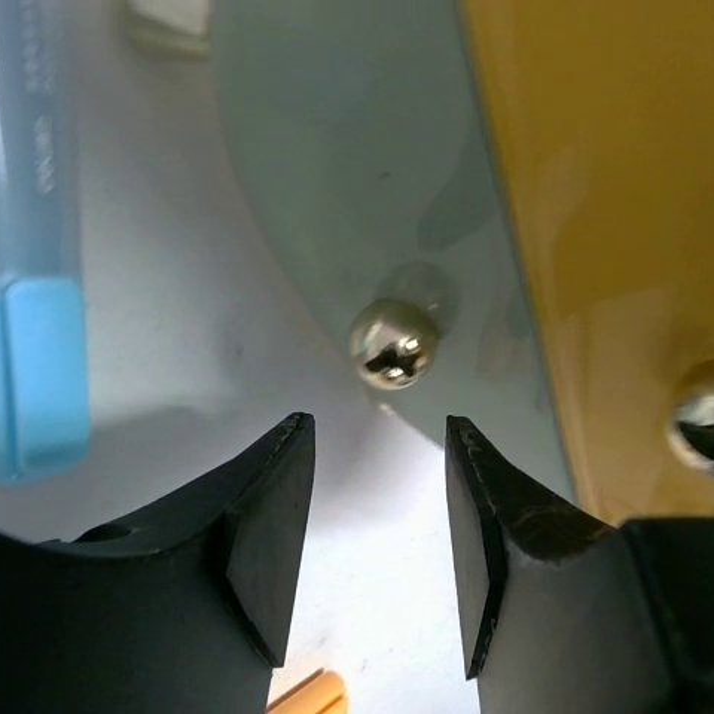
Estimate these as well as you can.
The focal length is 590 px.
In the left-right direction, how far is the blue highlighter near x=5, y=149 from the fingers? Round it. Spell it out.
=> seven centimetres to the left
